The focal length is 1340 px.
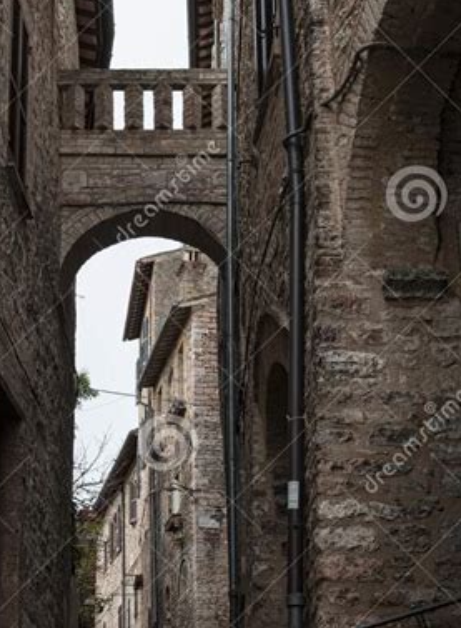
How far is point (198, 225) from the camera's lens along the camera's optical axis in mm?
14872

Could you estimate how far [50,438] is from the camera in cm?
1303

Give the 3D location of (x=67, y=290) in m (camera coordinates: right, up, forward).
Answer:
(-1.81, 0.26, 14.74)

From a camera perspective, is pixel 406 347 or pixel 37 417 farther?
pixel 37 417

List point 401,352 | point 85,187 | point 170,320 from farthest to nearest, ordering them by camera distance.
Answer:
1. point 170,320
2. point 85,187
3. point 401,352

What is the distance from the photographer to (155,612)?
27.5 metres

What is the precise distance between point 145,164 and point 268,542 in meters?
6.63

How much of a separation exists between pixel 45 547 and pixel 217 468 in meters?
10.5

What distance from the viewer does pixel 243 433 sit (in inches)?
430

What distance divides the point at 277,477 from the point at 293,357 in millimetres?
2574

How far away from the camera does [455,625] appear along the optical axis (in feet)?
20.8

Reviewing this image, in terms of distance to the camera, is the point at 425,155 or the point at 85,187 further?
the point at 85,187

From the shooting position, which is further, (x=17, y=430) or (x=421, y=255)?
(x=17, y=430)

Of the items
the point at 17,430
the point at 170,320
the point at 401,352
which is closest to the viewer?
the point at 401,352

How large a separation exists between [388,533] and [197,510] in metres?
15.7

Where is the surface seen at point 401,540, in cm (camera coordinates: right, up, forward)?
(83, -110, 651)

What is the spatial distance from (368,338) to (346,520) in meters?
0.92

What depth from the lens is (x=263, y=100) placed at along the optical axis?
947 cm

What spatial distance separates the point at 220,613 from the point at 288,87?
582 inches

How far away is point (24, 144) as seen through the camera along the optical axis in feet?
38.6

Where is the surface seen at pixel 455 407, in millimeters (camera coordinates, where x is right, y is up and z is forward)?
(1119, -465, 6680)

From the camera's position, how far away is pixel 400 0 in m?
6.37

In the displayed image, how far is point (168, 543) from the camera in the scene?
83.4 ft
